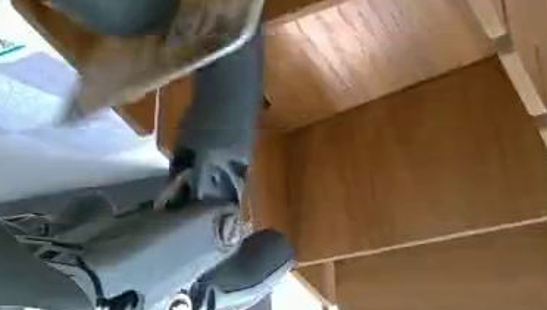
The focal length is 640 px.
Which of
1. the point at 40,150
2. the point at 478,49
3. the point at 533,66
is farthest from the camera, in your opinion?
the point at 40,150

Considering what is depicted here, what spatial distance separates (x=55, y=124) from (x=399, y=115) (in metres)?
2.413

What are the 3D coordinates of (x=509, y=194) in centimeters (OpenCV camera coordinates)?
(6.7, 1.1, 19.5)

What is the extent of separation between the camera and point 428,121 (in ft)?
0.718

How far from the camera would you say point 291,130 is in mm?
254

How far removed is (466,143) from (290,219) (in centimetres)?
6.9

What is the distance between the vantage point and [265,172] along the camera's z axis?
23.9cm

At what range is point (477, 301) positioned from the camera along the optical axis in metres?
0.227

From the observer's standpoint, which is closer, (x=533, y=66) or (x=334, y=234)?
(x=533, y=66)

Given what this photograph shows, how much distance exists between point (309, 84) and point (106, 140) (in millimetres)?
2513

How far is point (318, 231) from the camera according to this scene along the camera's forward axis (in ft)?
0.763

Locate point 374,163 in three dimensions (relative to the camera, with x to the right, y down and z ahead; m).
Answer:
(0.033, 0.002, 0.227)

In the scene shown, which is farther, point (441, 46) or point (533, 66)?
point (441, 46)

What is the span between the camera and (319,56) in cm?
21.9

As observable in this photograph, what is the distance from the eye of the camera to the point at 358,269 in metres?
0.253

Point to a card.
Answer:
(193, 9)

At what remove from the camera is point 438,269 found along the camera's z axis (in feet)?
0.780

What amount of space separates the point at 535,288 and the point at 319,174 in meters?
0.077
